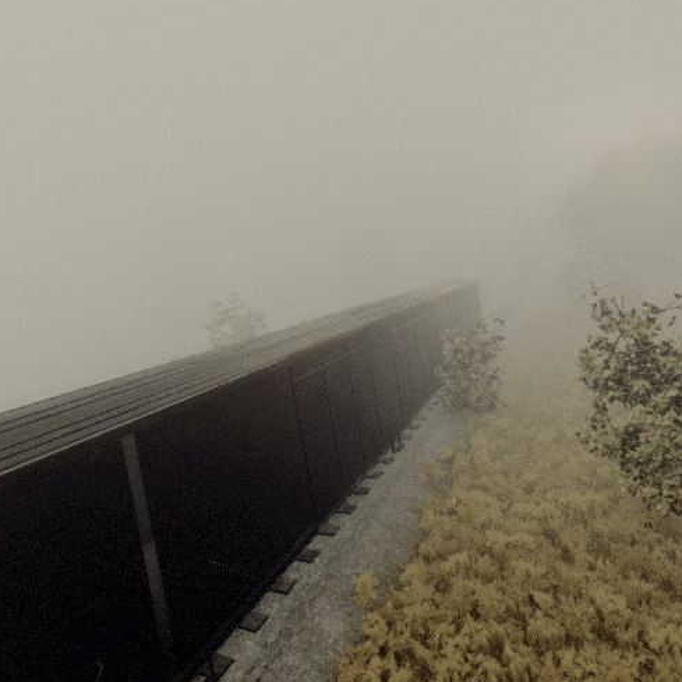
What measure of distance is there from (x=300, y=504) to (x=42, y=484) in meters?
5.33

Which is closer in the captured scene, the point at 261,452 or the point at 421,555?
the point at 261,452

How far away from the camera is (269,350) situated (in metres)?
9.45

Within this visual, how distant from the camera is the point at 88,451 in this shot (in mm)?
5162

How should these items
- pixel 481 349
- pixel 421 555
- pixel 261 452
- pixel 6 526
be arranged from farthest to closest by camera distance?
1. pixel 481 349
2. pixel 421 555
3. pixel 261 452
4. pixel 6 526

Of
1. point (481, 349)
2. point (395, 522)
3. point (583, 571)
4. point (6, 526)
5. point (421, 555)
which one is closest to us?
point (6, 526)

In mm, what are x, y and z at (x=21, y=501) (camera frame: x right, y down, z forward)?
(-3338, 1667, 4630)

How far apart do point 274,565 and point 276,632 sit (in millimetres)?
1345

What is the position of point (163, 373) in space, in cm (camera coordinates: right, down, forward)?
(-318, 57, 790)

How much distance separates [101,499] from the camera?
213 inches

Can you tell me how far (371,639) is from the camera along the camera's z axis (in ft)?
28.0

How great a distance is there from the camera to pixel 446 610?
30.4 feet

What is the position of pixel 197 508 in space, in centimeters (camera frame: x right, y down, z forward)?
(-216, 248, 677)

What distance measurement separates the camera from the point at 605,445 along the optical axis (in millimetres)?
9412

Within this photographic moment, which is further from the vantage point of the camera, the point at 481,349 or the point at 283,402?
the point at 481,349

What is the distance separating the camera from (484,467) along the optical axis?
14331 mm

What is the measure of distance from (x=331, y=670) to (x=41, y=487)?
230 inches

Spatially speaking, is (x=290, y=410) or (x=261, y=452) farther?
(x=290, y=410)

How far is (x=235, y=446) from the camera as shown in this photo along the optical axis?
24.9ft

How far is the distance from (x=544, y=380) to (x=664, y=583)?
1384cm
